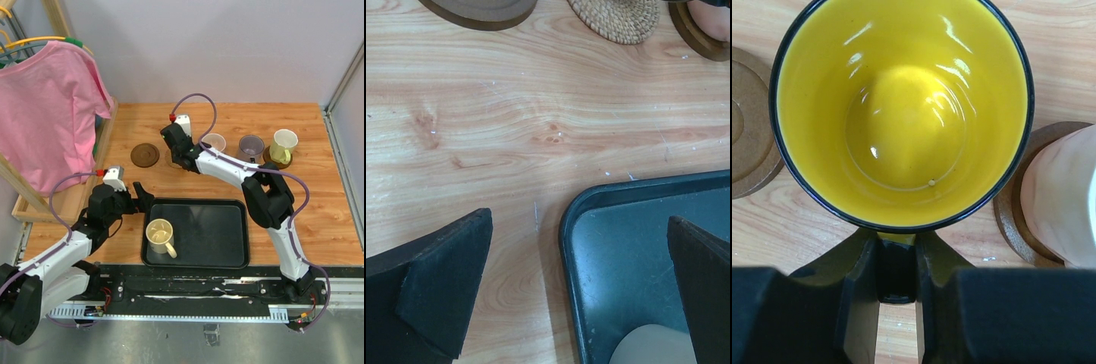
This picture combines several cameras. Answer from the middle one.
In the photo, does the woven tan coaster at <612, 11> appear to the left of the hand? No
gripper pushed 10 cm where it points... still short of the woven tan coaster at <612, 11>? Yes
